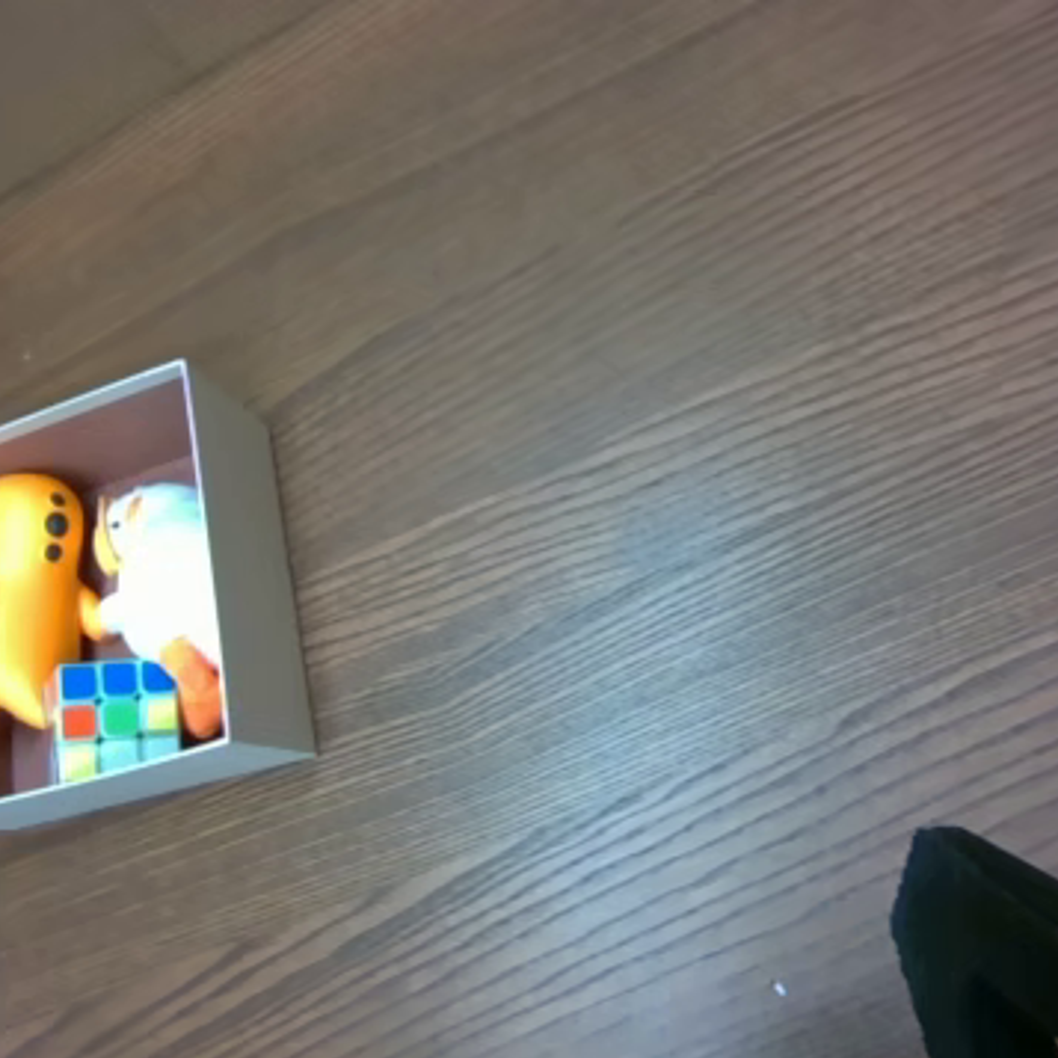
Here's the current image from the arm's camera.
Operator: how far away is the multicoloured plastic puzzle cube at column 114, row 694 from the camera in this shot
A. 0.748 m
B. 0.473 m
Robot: B.
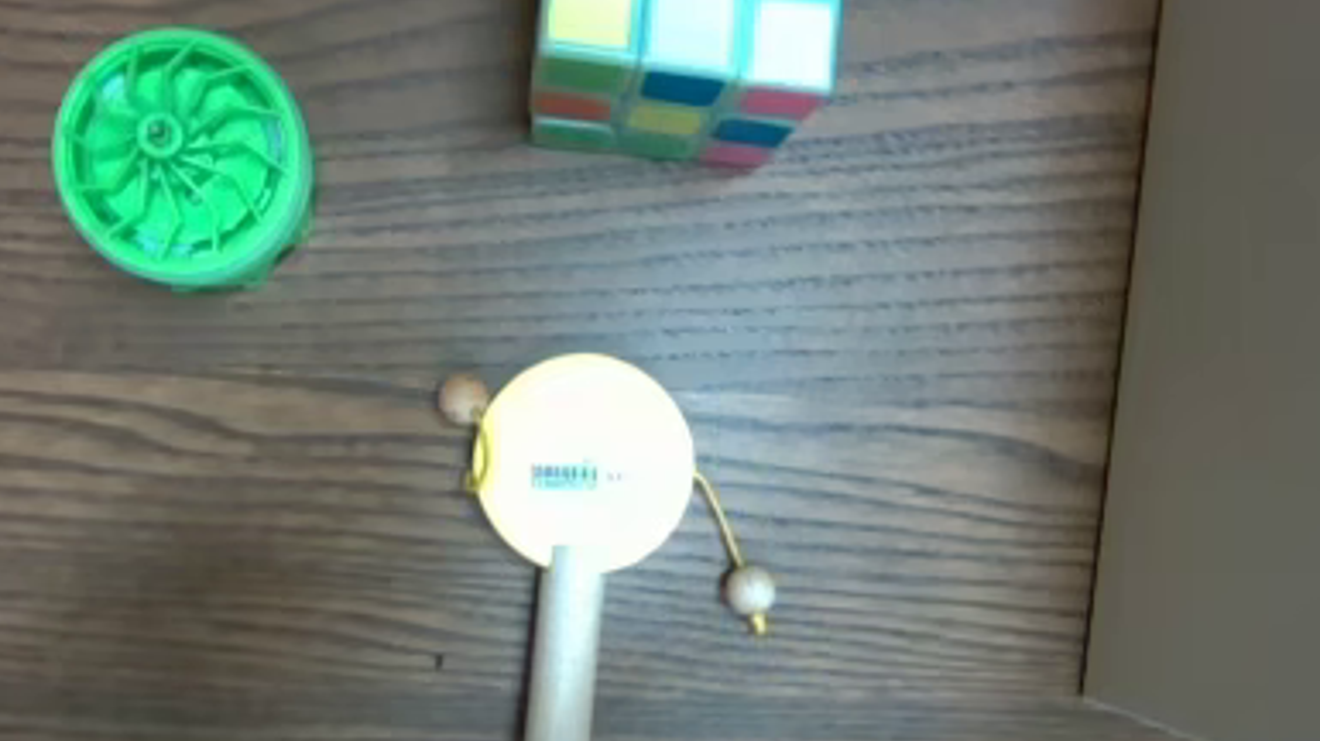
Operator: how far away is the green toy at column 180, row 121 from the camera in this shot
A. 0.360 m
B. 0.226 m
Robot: B.
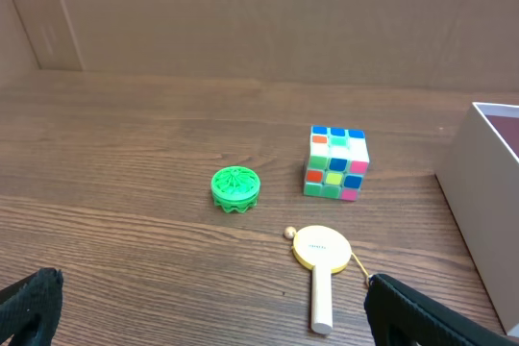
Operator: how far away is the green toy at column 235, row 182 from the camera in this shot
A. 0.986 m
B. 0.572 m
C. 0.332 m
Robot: C.
